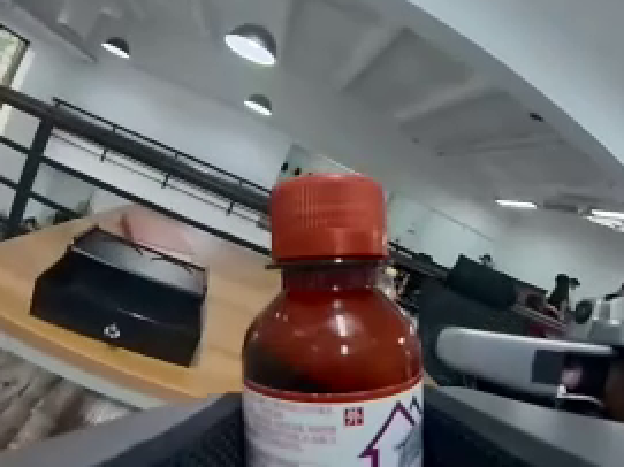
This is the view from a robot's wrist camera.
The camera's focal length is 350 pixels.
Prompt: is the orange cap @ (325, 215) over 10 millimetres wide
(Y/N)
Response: Y

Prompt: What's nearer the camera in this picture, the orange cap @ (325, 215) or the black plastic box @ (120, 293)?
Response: The closer one is the orange cap.

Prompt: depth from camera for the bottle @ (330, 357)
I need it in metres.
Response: Looks like 0.083 metres.

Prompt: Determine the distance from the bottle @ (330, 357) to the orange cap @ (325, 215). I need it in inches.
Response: About 1.5 inches.

